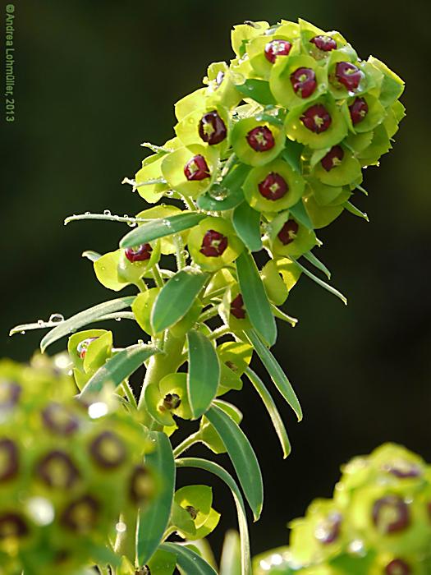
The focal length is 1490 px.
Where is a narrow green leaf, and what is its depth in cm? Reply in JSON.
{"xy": [161, 500], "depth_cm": 42.0}
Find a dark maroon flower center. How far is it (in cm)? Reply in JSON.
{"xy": [57, 470], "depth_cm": 27.3}
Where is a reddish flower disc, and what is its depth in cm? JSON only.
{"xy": [391, 514], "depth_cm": 28.0}
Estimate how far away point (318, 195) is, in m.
0.454
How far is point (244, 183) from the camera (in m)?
0.440
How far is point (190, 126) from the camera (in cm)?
44.5
